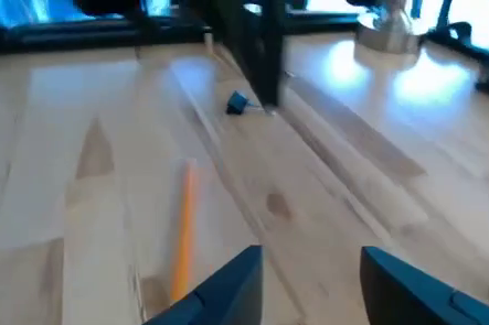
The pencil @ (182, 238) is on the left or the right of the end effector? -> Left
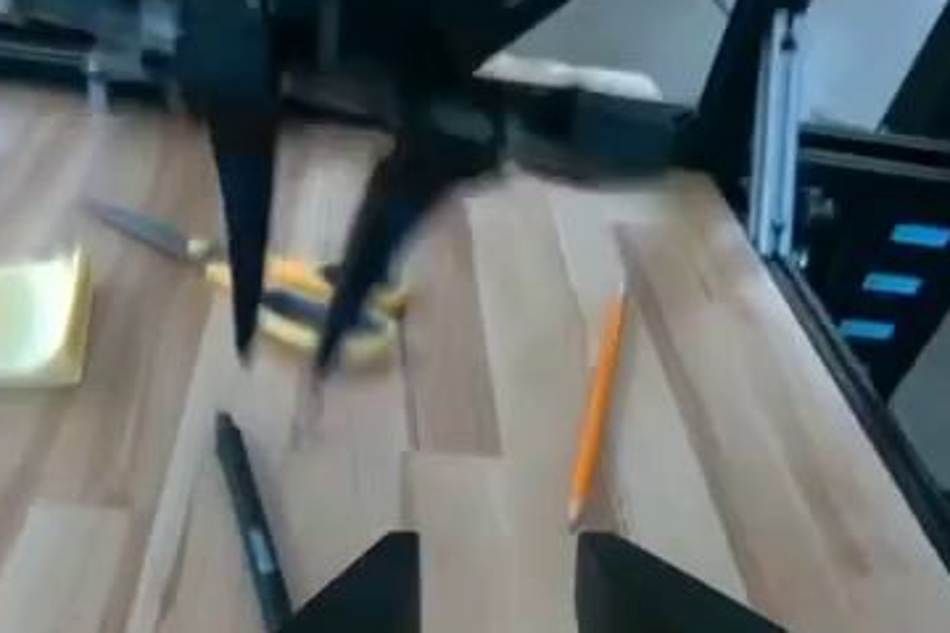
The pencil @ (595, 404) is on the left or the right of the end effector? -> Right
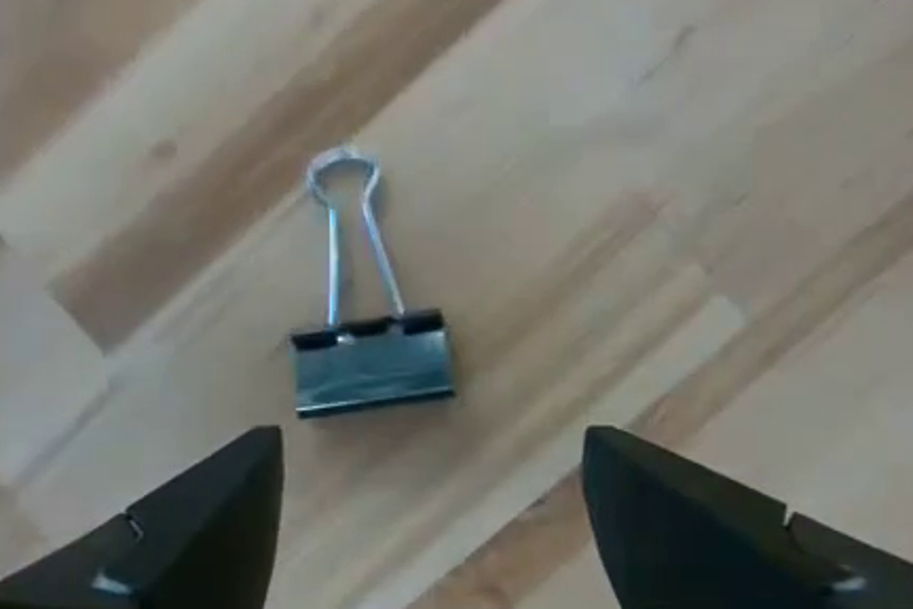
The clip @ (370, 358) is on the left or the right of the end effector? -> Left
